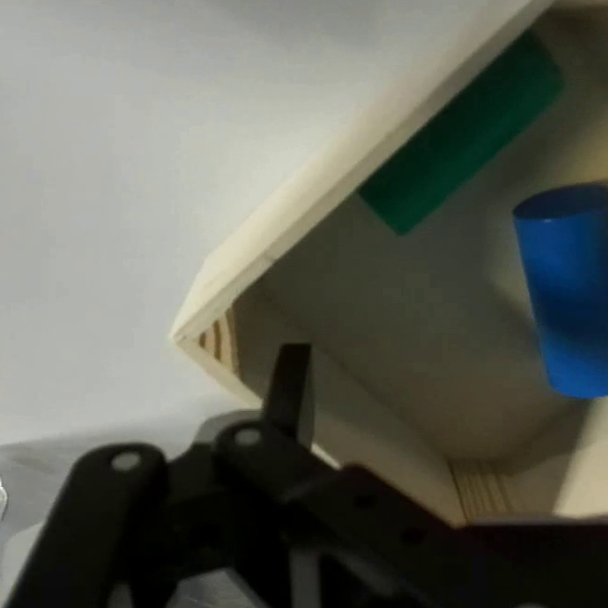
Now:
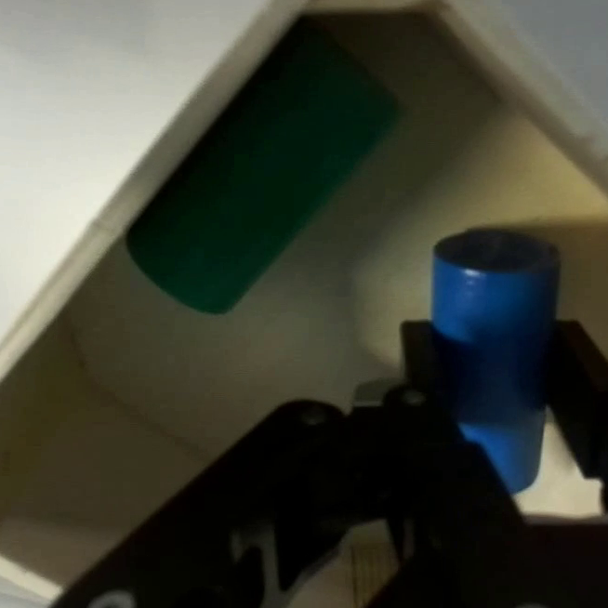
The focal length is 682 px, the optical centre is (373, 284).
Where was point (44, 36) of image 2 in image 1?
[288, 26]
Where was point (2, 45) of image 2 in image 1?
[256, 30]
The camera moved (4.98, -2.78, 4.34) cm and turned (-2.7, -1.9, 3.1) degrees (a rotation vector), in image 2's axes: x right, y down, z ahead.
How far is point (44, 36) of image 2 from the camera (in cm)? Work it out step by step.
Match in image 1: (288, 26)
Lens distortion: small
With the camera's turn undone = (288, 26) rotated by (2.7, 1.9, -3.1) degrees = (295, -6)
Shift in x = 295 − 44 = 251 px
Pixels from centre = 295 − 373 = -78 px
Depth = (focal length × move right − pixels from centre × move ahead) ÷ shift = (682 × 4.98 − (-78) × 4.34) ÷ 251 = (3396.36 − (-338.52)) ÷ 251 = 3734.88 ÷ 251 = 14.9 cm
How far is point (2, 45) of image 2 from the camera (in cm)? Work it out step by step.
Match in image 1: (256, 30)
Lens distortion: small
With the camera's turn undone = (256, 30) rotated by (2.7, 1.9, -3.1) degrees = (263, 0)
Shift in x = 263 − 2 = 261 px
Pixels from centre = 263 − 373 = -110 px
Depth = (focal length × move right − pixels from centre × move ahead) ÷ shift = (682 × 4.98 − (-110) × 4.34) ÷ 261 = (3396.36 − (-477.4)) ÷ 261 = 3873.76 ÷ 261 = 14.8 cm
